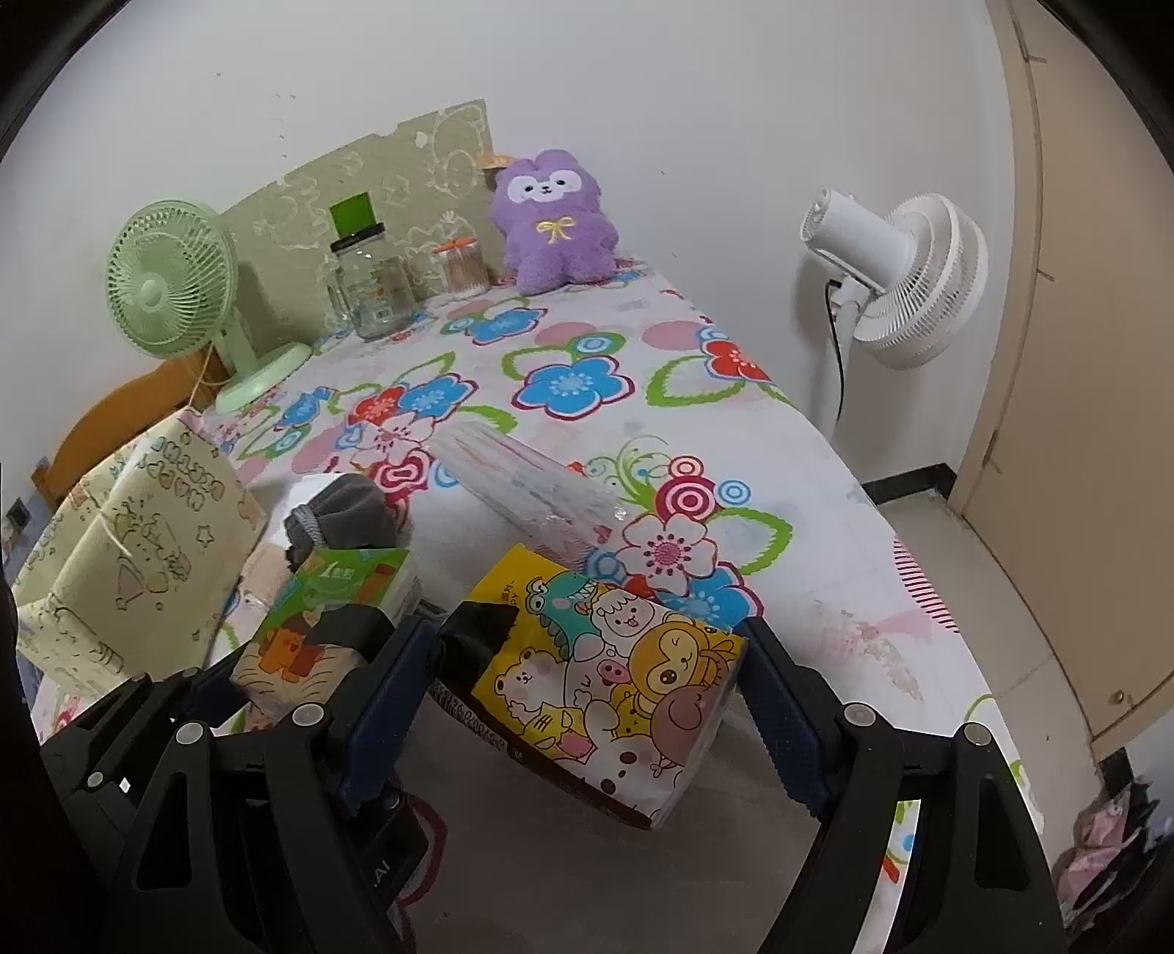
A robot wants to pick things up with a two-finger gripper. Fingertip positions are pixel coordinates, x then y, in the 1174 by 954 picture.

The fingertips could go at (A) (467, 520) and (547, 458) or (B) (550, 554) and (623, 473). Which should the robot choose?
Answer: A

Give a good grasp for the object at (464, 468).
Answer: [[439, 522], [566, 453]]

